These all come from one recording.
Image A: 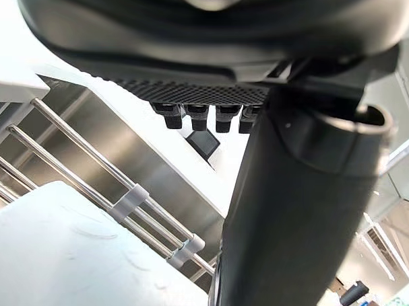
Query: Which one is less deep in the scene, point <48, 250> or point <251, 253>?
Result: point <251, 253>
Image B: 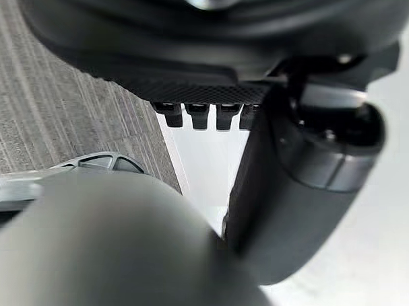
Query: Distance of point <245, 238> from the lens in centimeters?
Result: 5.9
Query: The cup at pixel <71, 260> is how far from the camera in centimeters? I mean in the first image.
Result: 9.5
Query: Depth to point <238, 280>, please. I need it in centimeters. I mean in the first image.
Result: 5.8
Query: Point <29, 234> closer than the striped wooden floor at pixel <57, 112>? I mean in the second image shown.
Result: Yes
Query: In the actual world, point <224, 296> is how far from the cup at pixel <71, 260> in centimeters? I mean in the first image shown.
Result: 7.4
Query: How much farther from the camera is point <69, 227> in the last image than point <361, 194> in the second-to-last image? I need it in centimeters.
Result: 3.5
